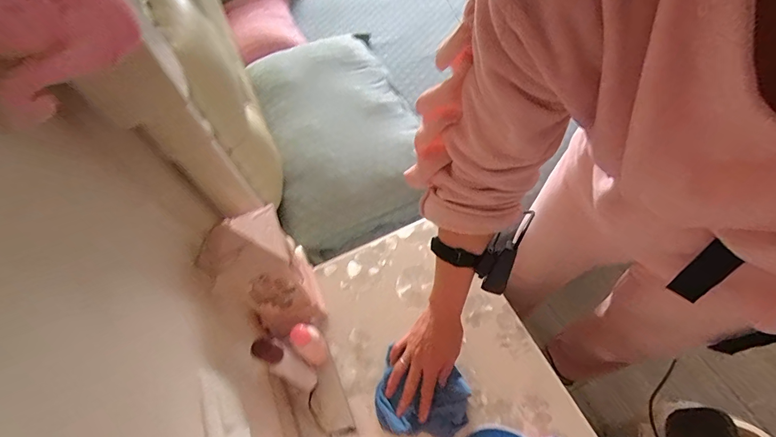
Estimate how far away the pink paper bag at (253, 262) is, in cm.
54.9
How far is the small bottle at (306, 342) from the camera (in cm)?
55.7
